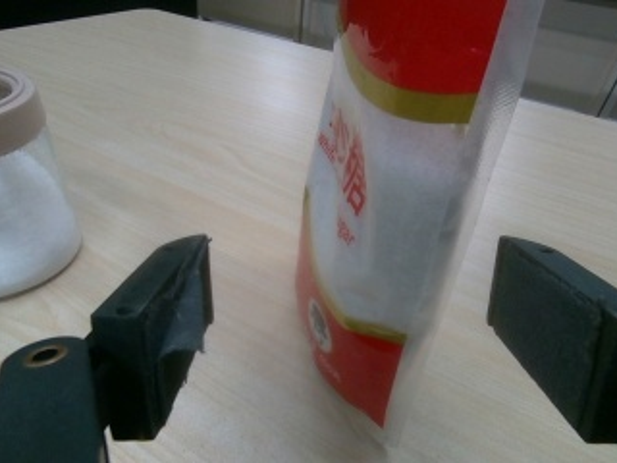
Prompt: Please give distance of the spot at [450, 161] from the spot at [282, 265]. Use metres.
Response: 0.167 meters

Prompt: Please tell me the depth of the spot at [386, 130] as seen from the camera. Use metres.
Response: 0.102 meters

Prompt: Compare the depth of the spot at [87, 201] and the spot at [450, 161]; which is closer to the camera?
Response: the spot at [450, 161]

